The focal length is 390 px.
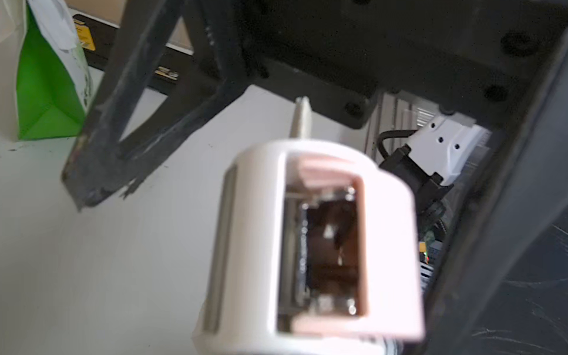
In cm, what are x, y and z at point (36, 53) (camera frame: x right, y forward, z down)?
(-30.4, 47.4, -14.3)

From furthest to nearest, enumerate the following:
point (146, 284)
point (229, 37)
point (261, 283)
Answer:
point (146, 284)
point (229, 37)
point (261, 283)

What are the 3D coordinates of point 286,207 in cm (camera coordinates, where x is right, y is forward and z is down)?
(0.1, 8.3, 0.6)

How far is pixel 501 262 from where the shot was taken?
0.273 ft

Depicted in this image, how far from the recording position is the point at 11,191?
0.50 metres

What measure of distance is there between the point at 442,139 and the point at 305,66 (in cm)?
35.7

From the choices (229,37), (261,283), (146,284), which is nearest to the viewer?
(261,283)

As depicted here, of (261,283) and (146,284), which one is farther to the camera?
(146,284)

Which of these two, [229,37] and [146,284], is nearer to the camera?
[229,37]

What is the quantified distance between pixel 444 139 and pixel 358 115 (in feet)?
1.13

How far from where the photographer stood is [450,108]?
5.21 inches

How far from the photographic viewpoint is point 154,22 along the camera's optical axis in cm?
11.0

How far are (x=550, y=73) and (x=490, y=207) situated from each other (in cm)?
3.0

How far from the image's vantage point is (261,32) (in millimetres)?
151

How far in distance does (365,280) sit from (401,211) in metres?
0.01

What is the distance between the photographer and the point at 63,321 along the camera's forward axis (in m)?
0.43

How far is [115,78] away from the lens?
0.11 m

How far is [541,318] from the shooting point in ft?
1.75

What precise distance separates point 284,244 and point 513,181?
0.164ft

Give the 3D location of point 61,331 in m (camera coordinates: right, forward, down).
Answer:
(-0.233, 0.422, 0.151)

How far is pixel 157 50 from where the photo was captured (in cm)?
11.4

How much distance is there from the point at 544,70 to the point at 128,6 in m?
0.11
